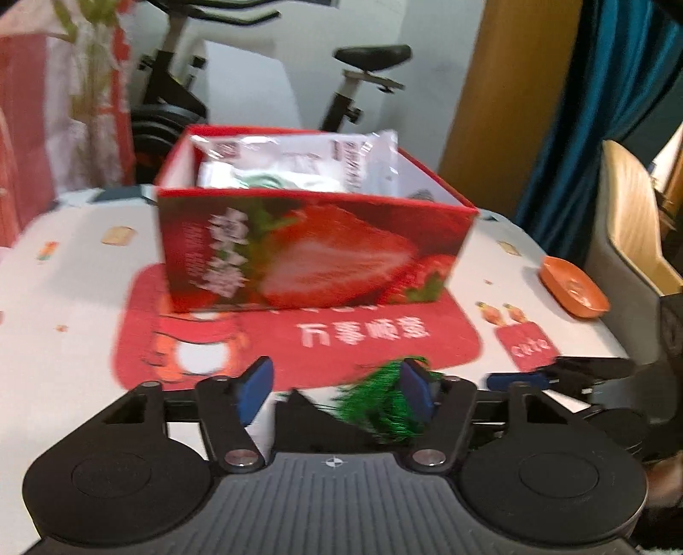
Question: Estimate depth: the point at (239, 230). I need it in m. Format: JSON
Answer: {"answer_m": 0.252}

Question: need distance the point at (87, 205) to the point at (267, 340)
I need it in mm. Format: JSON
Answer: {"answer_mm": 435}

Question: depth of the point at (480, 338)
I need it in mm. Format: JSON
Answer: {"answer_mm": 355}

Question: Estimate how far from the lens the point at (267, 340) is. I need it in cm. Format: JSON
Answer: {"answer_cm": 29.8}

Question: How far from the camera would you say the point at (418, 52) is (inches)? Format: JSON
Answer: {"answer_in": 34.9}

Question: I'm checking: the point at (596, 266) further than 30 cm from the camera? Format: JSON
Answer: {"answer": true}

